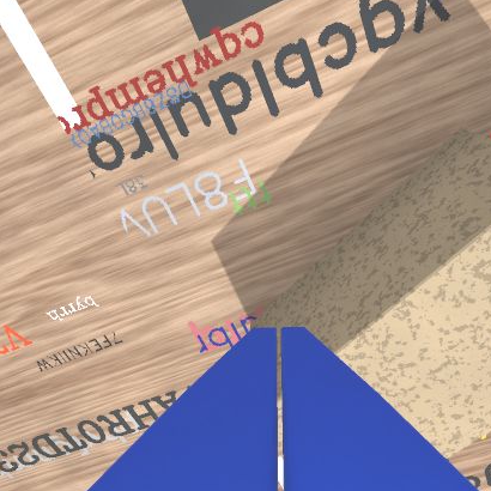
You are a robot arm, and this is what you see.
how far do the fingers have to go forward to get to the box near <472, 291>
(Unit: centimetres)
6.1 centimetres.
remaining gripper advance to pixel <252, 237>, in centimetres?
14.5 centimetres.
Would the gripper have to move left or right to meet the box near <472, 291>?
Right.
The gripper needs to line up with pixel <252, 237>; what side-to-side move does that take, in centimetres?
1.4 centimetres to the left.
